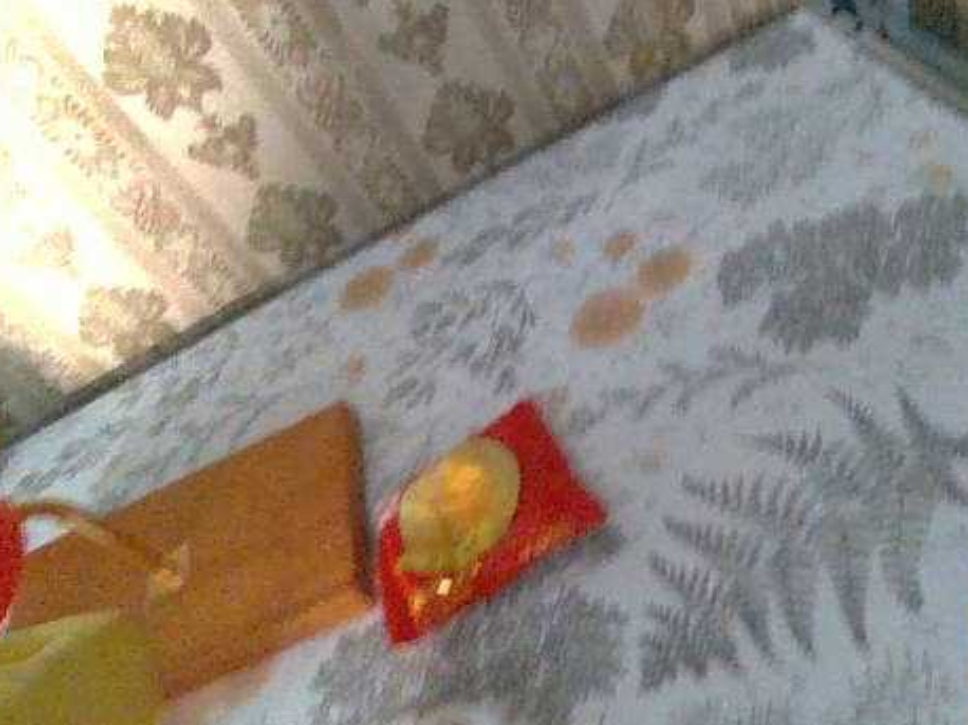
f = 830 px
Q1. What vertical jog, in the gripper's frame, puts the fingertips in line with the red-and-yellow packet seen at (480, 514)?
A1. 0.150 m down

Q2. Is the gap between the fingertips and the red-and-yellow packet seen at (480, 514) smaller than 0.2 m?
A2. no

